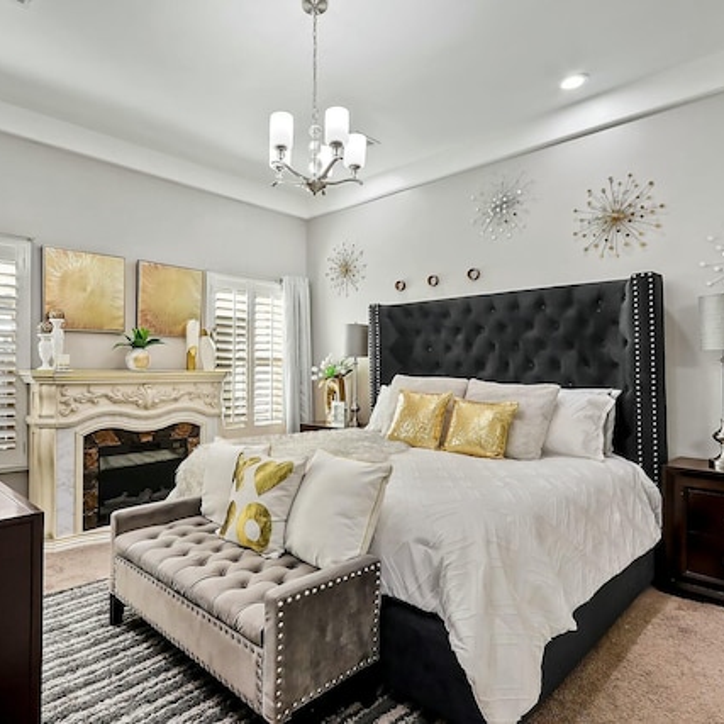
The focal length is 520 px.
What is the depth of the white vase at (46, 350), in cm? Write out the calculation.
Opposite edges: (45, 333), (46, 369)
Actual size ≈ 25.4 cm
Size in pixels = √((46 - 45)² + (369 - 333)²) = 36 px
Distance from the camera = focal length × actual size / size in pixels = 520 × 25.4 / 36 = 366.9 cm
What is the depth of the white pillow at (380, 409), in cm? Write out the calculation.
Opposite edges: (392, 385), (374, 431)
Actual size ≈ 37.8 cm
Size in pixels = √((392 - 374)² + (431 - 385)²) = 49 px
Distance from the camera = focal length × actual size / size in pixels = 520 × 37.8 / 49 = 401.1 cm
